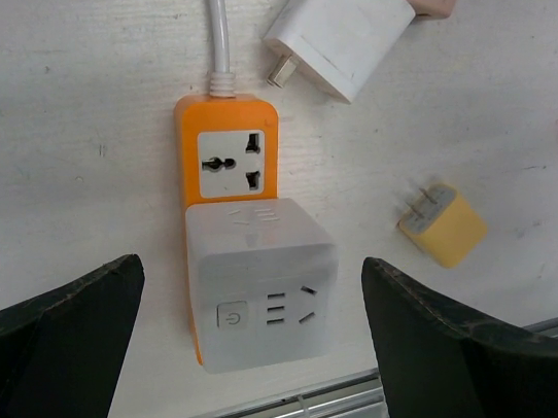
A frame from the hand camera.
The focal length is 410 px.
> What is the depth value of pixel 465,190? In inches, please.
around 11.8 inches
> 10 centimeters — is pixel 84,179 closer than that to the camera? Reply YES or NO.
NO
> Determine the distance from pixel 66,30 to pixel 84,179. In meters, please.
around 0.074 meters
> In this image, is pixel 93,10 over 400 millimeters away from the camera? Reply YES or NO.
NO
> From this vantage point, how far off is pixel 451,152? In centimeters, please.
around 28.4 centimeters
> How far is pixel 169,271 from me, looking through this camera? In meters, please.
around 0.248 meters
